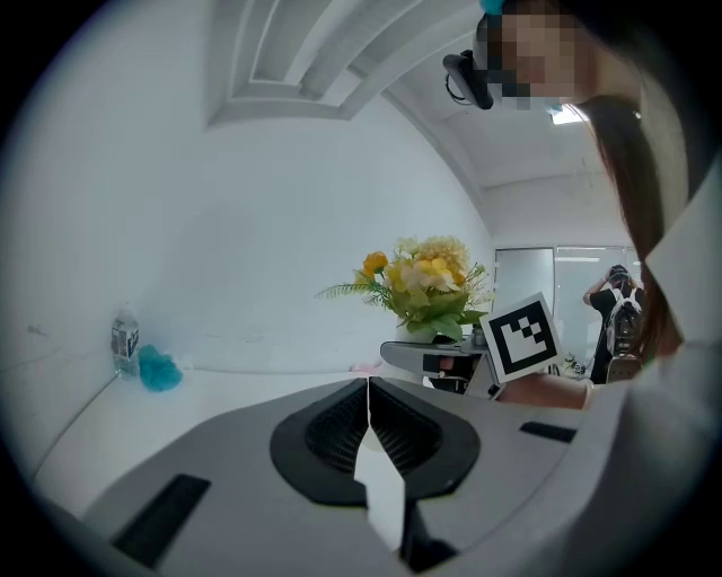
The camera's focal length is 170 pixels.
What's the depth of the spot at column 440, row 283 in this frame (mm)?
184 mm.
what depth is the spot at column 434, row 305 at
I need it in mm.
187 mm.
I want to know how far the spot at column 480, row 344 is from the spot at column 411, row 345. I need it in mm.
76 mm.
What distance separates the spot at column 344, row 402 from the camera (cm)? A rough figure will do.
8 cm.
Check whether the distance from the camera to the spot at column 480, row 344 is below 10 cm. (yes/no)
No.
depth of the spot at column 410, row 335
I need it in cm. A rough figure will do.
20 cm.
